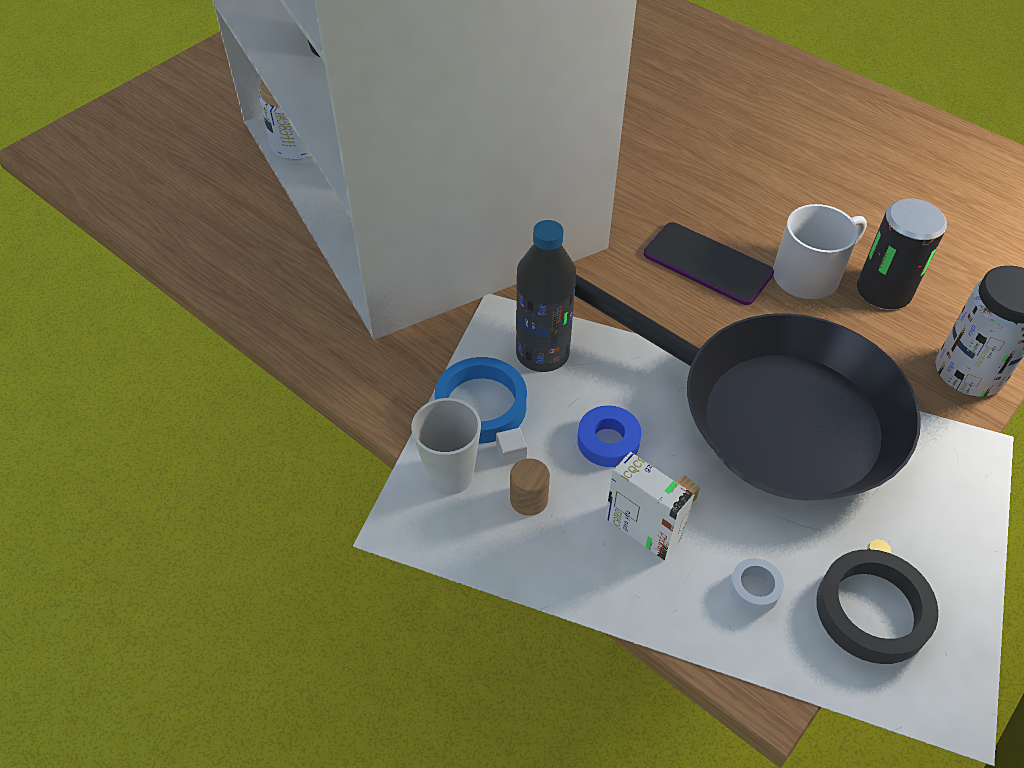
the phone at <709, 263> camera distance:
1.18 metres.
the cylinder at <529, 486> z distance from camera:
0.94 metres.
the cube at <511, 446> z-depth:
0.99 metres.
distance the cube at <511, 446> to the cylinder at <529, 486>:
0.07 metres.
